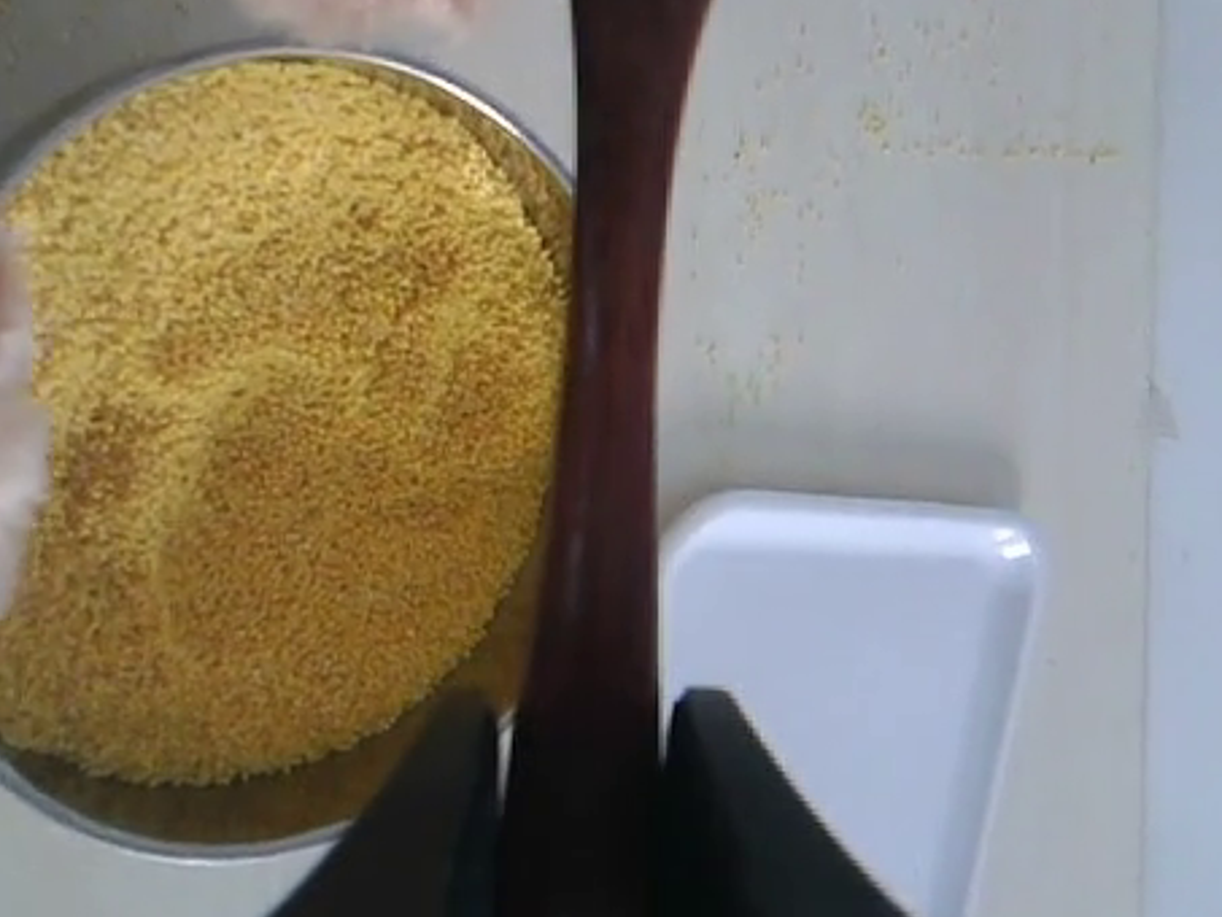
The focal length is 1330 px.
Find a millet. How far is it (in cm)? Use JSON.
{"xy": [271, 413], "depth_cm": 25.1}
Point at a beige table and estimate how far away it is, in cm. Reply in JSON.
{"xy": [864, 168], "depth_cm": 40.1}
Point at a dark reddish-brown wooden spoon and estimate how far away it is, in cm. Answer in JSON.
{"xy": [611, 384], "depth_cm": 10.6}
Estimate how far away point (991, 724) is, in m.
0.497
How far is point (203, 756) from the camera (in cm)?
24.6
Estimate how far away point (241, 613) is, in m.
0.250
